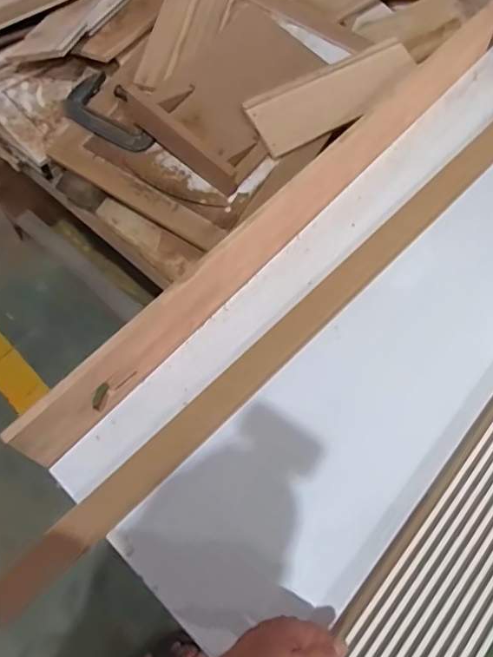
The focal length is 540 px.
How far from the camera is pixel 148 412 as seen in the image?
783mm

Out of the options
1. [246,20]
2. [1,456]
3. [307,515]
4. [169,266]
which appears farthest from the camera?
[1,456]

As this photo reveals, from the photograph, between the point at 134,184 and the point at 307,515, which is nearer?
the point at 307,515

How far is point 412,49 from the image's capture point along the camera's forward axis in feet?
3.482

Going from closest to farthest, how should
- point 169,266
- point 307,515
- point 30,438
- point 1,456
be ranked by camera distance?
point 30,438 → point 307,515 → point 169,266 → point 1,456

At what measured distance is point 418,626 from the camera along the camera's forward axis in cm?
65.5

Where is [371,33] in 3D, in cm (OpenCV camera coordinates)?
(26.3, -61.8, 107.2)

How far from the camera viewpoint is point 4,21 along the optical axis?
3.478ft

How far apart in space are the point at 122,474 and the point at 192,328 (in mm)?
222

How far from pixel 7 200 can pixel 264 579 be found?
1658 millimetres

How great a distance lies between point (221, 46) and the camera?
0.998m

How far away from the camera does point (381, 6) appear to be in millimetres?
1103

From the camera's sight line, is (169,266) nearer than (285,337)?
No

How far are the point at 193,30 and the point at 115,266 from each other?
1.016 meters

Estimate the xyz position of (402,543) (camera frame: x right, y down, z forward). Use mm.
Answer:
(193, 264, 696)

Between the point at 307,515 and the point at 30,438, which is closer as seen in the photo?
the point at 30,438

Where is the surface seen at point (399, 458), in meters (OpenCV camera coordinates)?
(0.213, 0.179, 0.771)

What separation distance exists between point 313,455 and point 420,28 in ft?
2.960

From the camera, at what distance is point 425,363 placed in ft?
2.704

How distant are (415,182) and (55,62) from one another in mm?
744

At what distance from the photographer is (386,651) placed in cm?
64.4

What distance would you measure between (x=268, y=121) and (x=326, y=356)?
17.07 inches

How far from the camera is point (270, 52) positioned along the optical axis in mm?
1001
